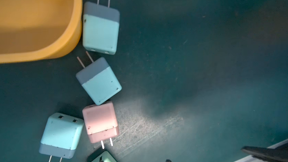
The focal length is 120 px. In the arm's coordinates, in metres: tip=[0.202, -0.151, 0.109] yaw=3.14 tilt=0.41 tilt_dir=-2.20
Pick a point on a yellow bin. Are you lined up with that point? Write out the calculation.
Yellow bin: at (77, 20)
Spot straight below the gripper: (120, 119)
Gap right in the image ≈ -0.042 m
Gap up in the image ≈ 0.106 m
Image right, in the arm's axes = (cos(yaw), sin(yaw)) = (cos(3.14), sin(3.14)) = (-1.000, 0.002)
Image up, in the arm's axes = (-sin(yaw), cos(yaw)) = (-0.002, -1.000)
Move = gap right × image right + gap up × image up = -0.042 × (-1.000, 0.002) + 0.106 × (-0.002, -1.000) = (0.042, -0.106) m
New position = tip + move = (0.202, -0.151) + (0.042, -0.106) = (0.244, -0.257) m
Distance to move = √(0.042² + (-0.106)²) = 0.114 m
Lined up (within 0.02 m)? 0.114 ≥ 0.02, so no
